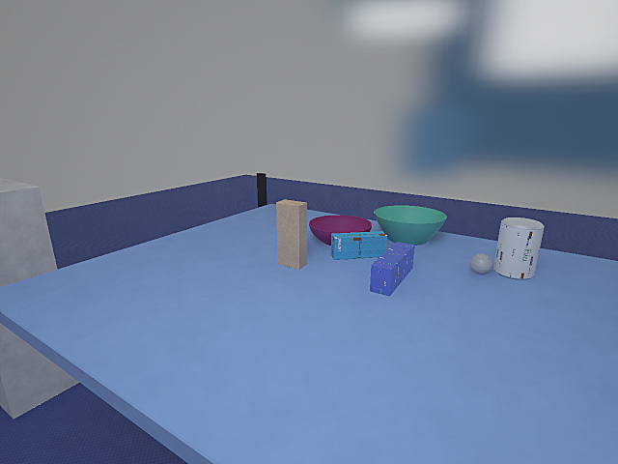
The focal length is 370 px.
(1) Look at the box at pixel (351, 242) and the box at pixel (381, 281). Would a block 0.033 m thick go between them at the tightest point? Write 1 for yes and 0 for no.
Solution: 1
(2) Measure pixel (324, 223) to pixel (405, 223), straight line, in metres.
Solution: Approx. 0.225 m
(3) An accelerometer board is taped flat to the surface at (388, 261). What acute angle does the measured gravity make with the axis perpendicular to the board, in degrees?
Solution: Approx. 0°
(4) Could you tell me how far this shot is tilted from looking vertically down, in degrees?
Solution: Approx. 72°
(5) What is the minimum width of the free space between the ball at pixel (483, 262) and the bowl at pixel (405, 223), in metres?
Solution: Approx. 0.135 m
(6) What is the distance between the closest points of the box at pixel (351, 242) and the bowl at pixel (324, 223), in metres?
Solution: Approx. 0.014 m
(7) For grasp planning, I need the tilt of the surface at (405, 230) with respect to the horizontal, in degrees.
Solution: Approx. 63°
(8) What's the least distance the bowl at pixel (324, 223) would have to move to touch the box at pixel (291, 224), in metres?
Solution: Approx. 0.099 m
